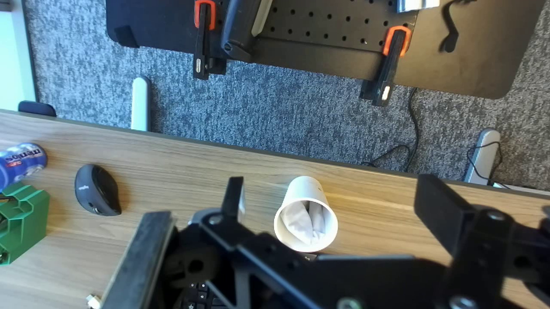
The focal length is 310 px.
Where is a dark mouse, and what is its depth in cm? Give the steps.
Pixel: (96, 188)
Opposite edges: (92, 164), (100, 214)
Size in pixels = √((100 − 92)² + (214 − 164)²) = 51 px
Real size ≈ 9.1 cm
Depth = focal length × real size ÷ size in pixels = 310 × 9.1 ÷ 51 = 55.3 cm
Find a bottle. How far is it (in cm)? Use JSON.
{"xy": [23, 159], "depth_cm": 53.6}
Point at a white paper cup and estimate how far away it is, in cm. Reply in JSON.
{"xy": [304, 190], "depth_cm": 47.2}
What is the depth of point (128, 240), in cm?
62.6
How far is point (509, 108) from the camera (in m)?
1.144
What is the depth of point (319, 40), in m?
0.444
